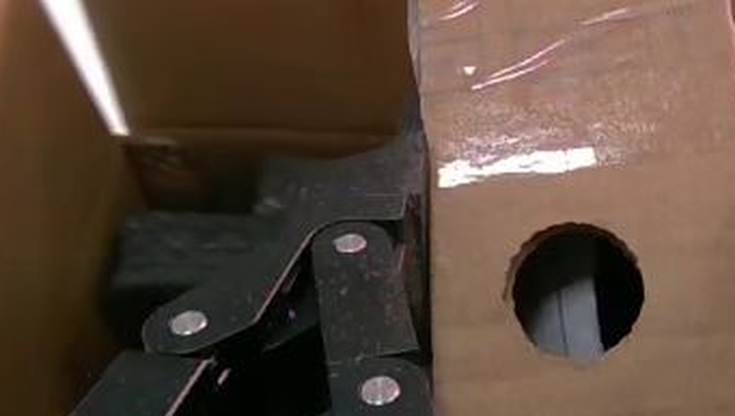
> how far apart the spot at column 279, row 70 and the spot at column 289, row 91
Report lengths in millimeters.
Best guess: 16 mm.
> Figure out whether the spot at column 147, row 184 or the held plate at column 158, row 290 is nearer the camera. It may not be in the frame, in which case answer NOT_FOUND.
NOT_FOUND
